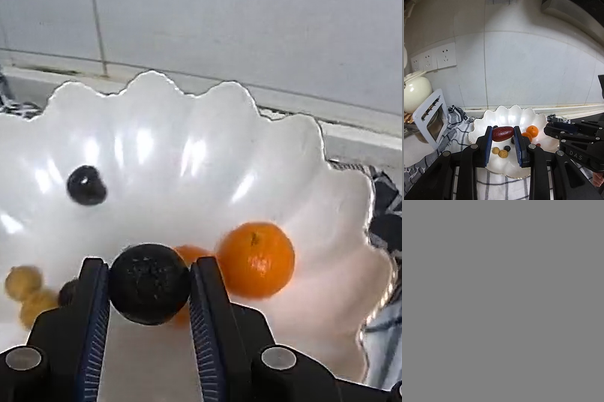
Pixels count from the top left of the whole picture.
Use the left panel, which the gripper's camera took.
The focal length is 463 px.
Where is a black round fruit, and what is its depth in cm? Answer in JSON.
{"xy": [147, 282], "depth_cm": 11.5}
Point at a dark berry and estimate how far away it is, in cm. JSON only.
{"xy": [86, 186], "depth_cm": 32.5}
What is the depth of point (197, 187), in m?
0.332
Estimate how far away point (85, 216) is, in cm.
32.9
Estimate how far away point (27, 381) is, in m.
0.071
